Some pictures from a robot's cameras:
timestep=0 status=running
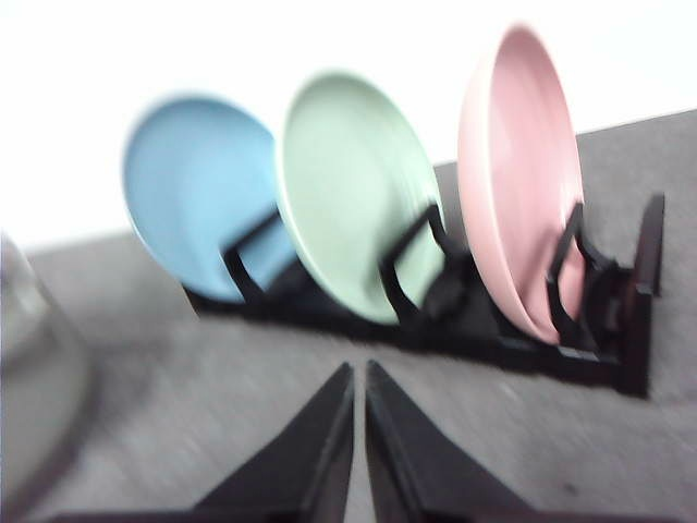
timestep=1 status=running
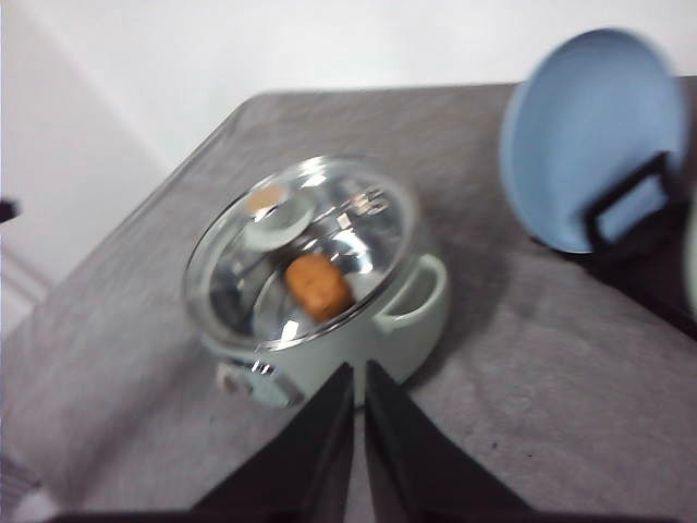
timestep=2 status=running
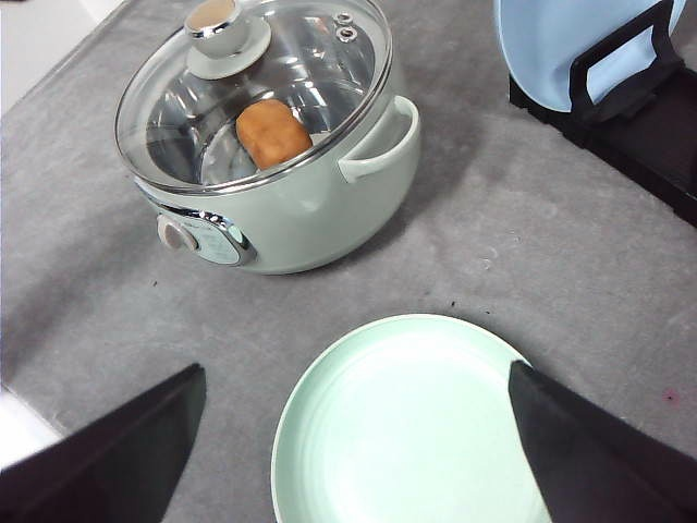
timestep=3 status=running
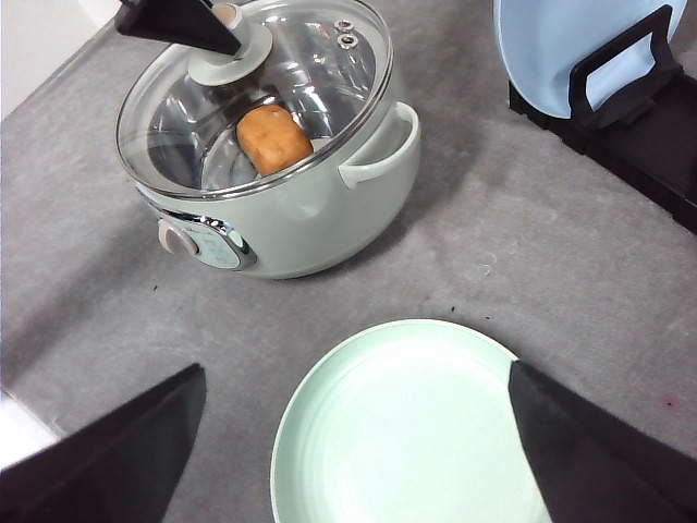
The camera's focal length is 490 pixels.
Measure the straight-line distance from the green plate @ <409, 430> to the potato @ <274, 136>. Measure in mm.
262

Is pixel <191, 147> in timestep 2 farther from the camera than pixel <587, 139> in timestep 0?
nope

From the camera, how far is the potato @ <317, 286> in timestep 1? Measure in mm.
472

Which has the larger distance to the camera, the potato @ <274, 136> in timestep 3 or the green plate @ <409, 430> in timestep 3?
potato

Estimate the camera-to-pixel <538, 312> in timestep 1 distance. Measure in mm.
479

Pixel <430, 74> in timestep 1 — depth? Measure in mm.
826

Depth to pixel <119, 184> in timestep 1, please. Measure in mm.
1547

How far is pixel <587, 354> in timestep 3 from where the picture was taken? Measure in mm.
356

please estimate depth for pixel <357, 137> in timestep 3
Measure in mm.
352

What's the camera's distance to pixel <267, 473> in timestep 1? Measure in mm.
76

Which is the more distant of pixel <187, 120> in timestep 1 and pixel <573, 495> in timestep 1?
pixel <187, 120> in timestep 1

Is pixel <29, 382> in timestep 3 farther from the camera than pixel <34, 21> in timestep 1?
nope

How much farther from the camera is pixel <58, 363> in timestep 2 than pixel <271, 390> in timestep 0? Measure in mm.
108

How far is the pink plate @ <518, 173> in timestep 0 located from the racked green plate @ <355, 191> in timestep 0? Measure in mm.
130

